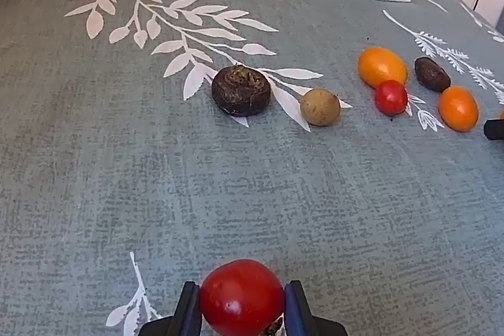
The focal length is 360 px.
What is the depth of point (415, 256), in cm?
18.7
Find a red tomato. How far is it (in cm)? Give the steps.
Location: (242, 299)
Endpoints: (210, 326), (271, 270)
Apparent size = sqrt((271 - 210)^2 + (326 - 270)^2) = 83 px
True size: about 2.8 cm
Distance from the camera = focal length * true size / apparent size = 360 * 2.8 / 83 = 12.1 cm
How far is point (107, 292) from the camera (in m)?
0.151
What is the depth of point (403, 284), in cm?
17.5
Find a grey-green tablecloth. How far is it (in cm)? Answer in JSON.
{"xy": [70, 178], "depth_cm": 18.3}
